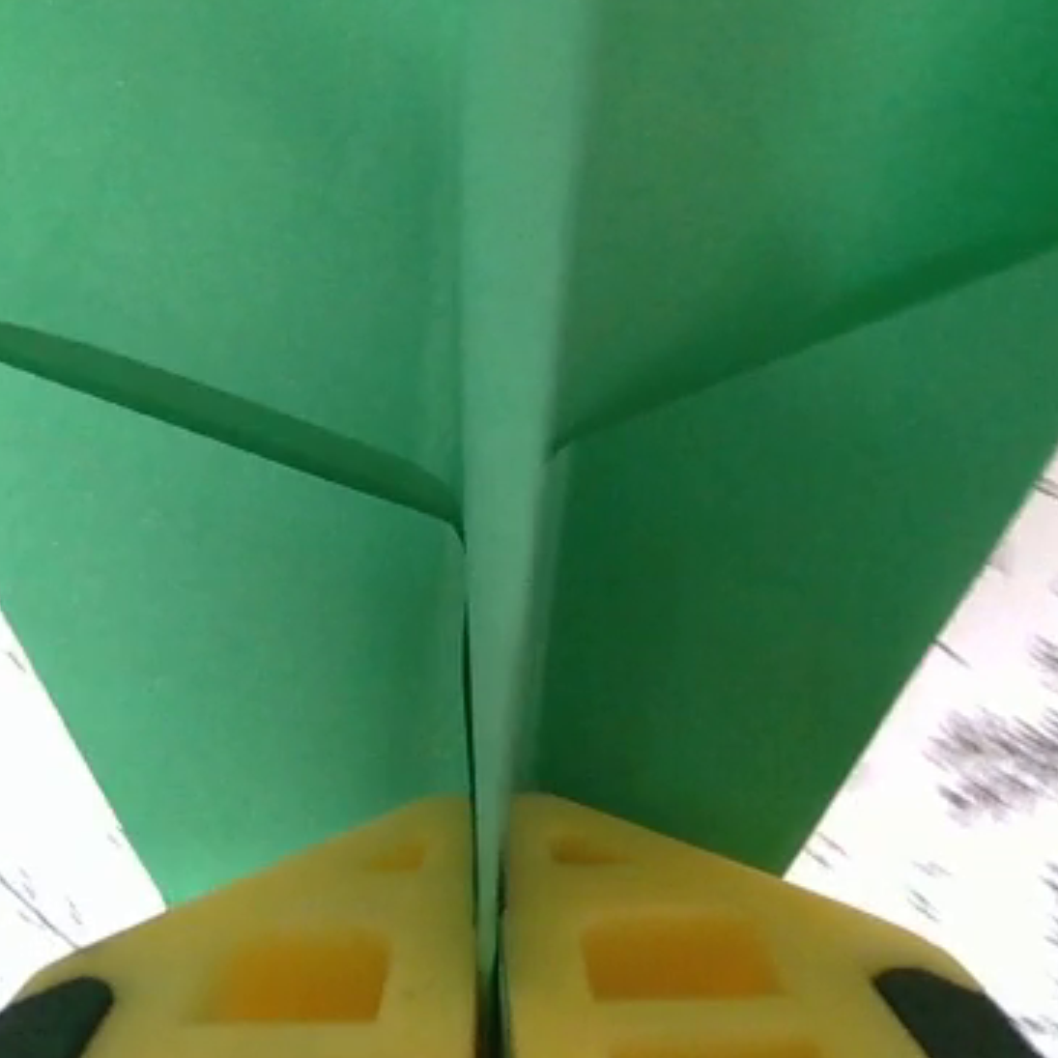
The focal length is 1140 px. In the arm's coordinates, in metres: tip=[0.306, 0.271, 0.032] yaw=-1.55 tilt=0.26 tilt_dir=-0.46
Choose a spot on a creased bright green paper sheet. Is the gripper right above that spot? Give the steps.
Creased bright green paper sheet: pixel (517, 213)
Spot straight below the gripper: (473, 791)
Error right in the image ≈ 0.005 m
Error up in the image ≈ 0.051 m
Image right, in the arm's axes = (cos(yaw), sin(yaw)) = (cos(-1.55), sin(-1.55)) = (0.021, -1.000)
Image up, in the arm's axes = (-sin(yaw), cos(yaw)) = (1.000, 0.021)
Move = error right × image right + error up × image up = 0.005 × (0.021, -1.000) + 0.051 × (1.000, 0.021) = (0.051, -0.004) m
Goal = tip + move = (0.306, 0.271) + (0.051, -0.004) = (0.357, 0.267) m
Length of the move = √(0.051² + (-0.004)²) = 0.051 m
Lined up (within 0.02 m)? 0.051 ≥ 0.02, so no
